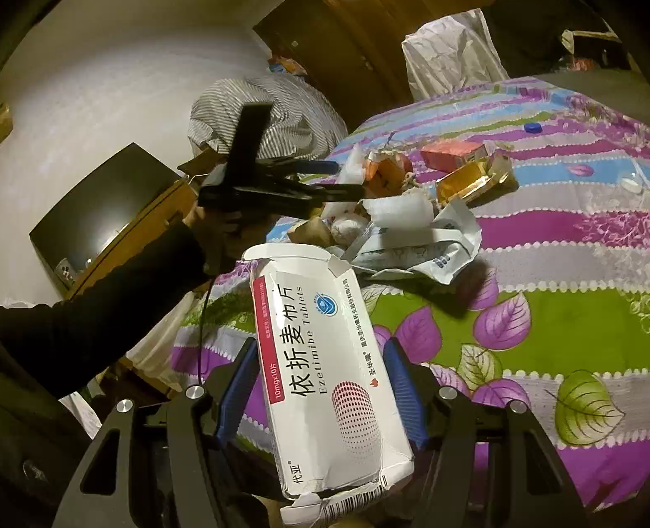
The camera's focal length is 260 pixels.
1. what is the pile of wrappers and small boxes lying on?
it's lying on a bed with a colourful striped, leaf-patterned cover.
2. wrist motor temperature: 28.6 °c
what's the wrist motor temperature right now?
28.6 °c
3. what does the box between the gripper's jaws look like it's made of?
it looks like it's made of thin cardboard.
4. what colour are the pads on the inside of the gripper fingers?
dark blue
5. Estimate the camera's range to the spot at (302, 98). Tell me briefly.
Estimated at 181.8 cm.
6. In this picture, how far from the camera is the spot at (477, 425)? Tell me briefly.
5.8 cm, roughly.
7. Estimate, in the real 3D scene, the distance from the white tablet box at (322, 367) to the spot at (477, 425). Tell me briefly.
The distance is about 6.2 cm.
8. I want to know how far the white tablet box at (322, 367) is from the camera. Tell me briefly.
Its depth is about 9.5 cm.
